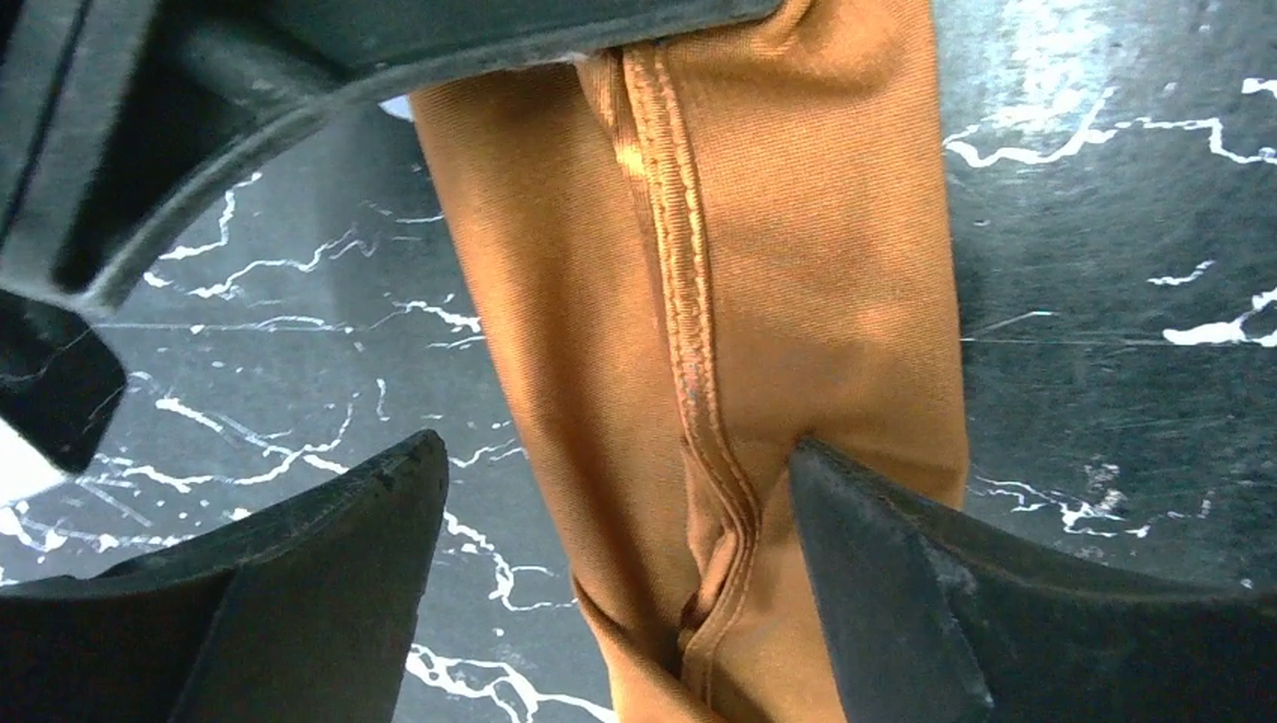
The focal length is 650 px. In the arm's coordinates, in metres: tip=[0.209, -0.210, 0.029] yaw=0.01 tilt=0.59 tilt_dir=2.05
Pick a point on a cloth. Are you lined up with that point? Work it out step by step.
Cloth: pixel (688, 181)
Going straight down, the gripper lands at: (624, 432)
Offset right in the image ≈ 0.016 m
Offset up in the image ≈ 0.059 m
Image right, in the arm's axes = (cos(yaw), sin(yaw)) = (cos(0.01), sin(0.01)) = (1.000, 0.010)
Image up, in the arm's axes = (-sin(yaw), cos(yaw)) = (-0.010, 1.000)
Move = offset right × image right + offset up × image up = 0.016 × (1.000, 0.010) + 0.059 × (-0.010, 1.000) = (0.015, 0.059) m
Target = tip + move = (0.209, -0.210) + (0.015, 0.059) = (0.224, -0.151) m
Length of the move = √(0.015² + 0.059²) = 0.061 m
Lined up (within 0.02 m)? 0.061 ≥ 0.02, so no
